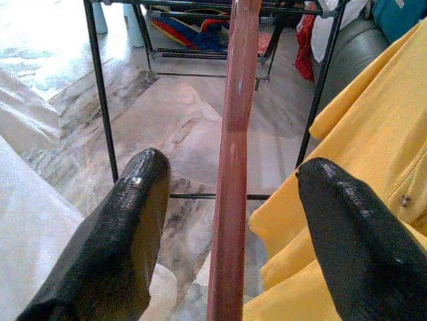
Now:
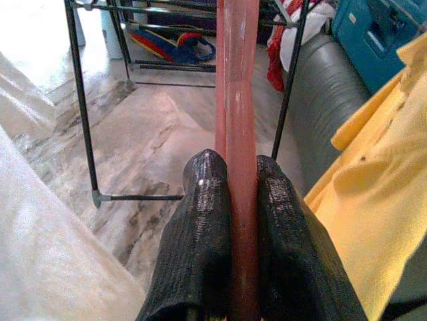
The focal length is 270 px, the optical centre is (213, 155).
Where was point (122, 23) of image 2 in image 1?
[143, 9]
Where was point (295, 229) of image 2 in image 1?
on the gripper
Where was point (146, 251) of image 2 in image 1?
[166, 249]
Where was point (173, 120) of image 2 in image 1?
[195, 113]
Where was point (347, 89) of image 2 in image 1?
hidden
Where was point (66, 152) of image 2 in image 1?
[89, 145]
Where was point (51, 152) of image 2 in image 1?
[74, 146]
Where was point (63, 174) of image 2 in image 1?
[86, 168]
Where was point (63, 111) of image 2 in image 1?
[86, 103]
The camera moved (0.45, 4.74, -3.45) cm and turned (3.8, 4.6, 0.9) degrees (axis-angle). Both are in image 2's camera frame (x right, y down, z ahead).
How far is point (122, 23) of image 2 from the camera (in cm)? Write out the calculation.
Match in image 1: (143, 9)
Lens distortion: small
Without the rotation = (143, 9) rotated by (-3.8, -4.6, -0.9) degrees = (120, 29)
Shift in y = 29 - 23 = 6 px, too small to triangulate
Estimated depth ≈ 106.2 cm
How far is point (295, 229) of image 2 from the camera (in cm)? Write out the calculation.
Match in image 1: it moves with the camera, so can't triangulate
Estimated depth ≈ 6.0 cm
